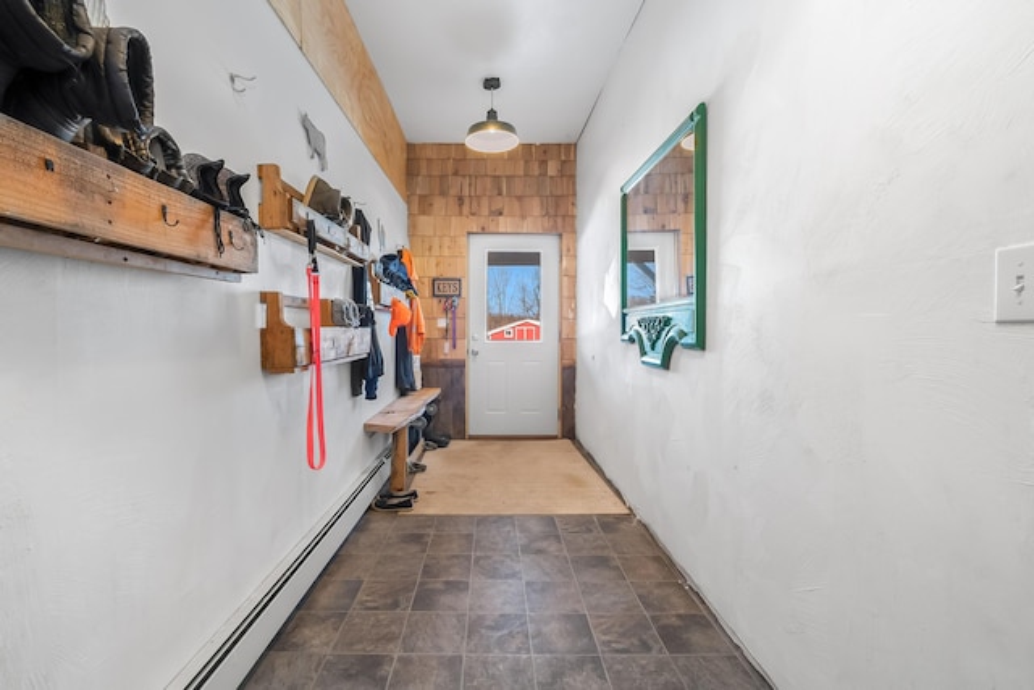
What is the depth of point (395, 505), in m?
2.805
